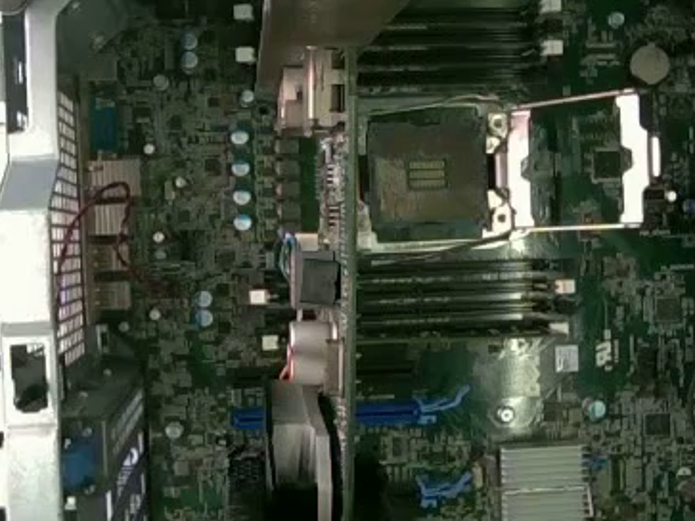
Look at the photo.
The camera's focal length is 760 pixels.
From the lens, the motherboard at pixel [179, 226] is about 36.2 cm away.
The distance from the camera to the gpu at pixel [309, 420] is 14.1 cm.
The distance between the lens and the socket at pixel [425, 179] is 37.6 cm.
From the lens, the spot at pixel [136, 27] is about 35.8 cm away.
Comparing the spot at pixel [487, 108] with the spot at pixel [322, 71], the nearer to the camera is the spot at pixel [322, 71].
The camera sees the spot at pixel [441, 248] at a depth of 37.8 cm.
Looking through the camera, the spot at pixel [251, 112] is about 36.6 cm away.
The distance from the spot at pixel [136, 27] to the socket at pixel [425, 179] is 16.0 cm.
